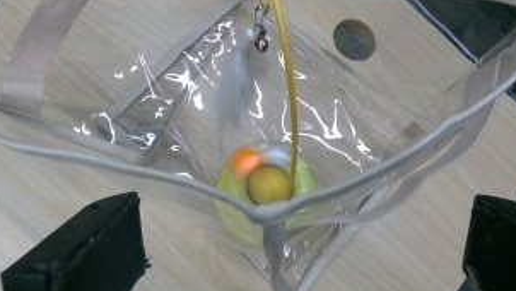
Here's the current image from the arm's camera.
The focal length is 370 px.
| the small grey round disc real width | 0.047m |
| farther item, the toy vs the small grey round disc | the small grey round disc |
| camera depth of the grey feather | 0.366m |
